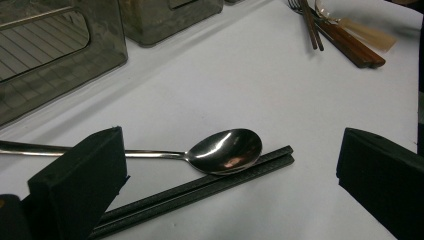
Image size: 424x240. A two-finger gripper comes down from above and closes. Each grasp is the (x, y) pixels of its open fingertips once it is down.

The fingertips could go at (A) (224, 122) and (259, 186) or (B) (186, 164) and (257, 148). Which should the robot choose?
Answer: A

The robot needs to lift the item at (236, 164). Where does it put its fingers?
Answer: [[211, 126], [238, 192]]

